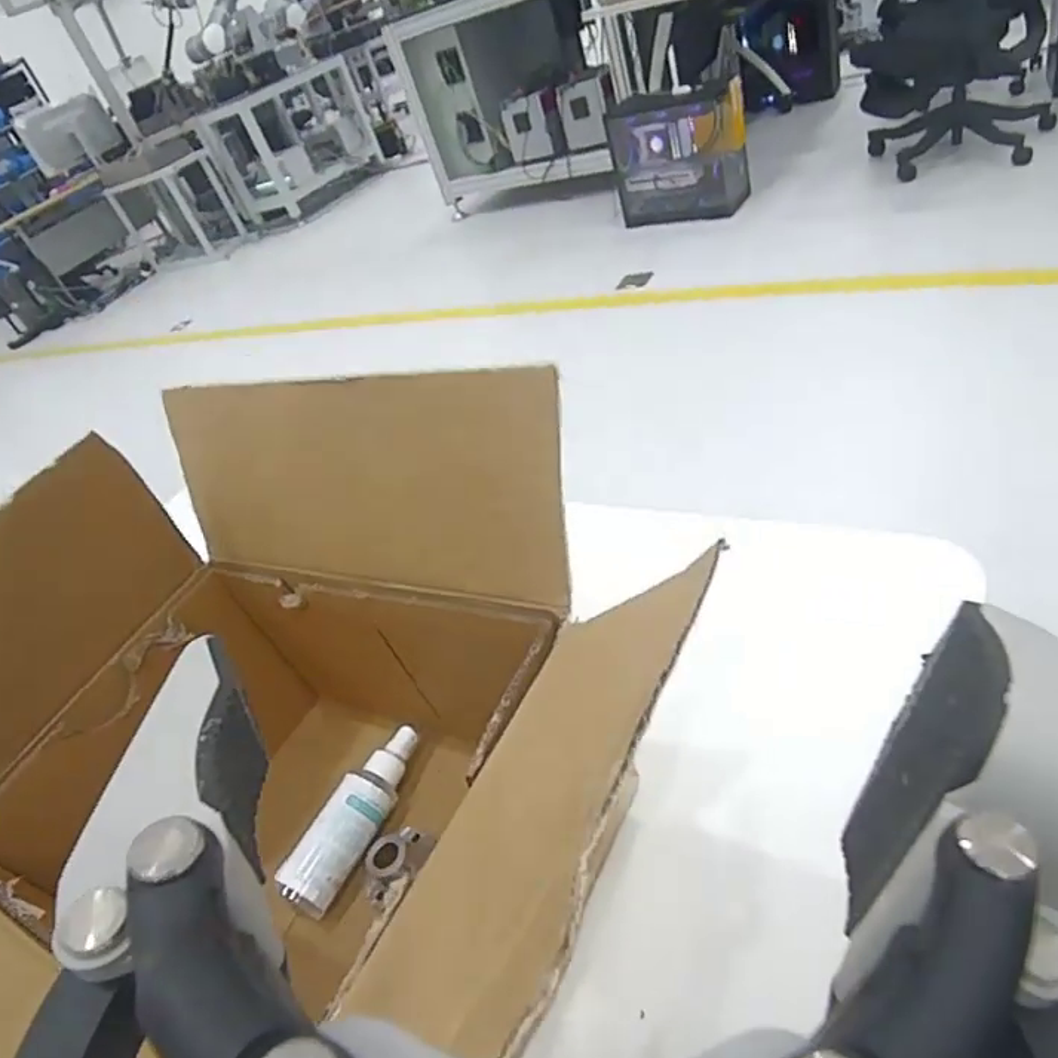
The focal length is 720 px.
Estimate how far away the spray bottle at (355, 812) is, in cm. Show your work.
Physical size: about 13.6 cm
Edges: (292, 903), (414, 729)
Apparent size = sqrt((414 - 292)^2 + (903 - 729)^2) = 213 px
Depth = focal length * physical size / apparent size = 720 * 13.6 / 213 = 46.0 cm
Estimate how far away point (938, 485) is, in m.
1.448
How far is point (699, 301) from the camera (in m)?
2.262
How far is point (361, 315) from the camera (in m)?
3.046
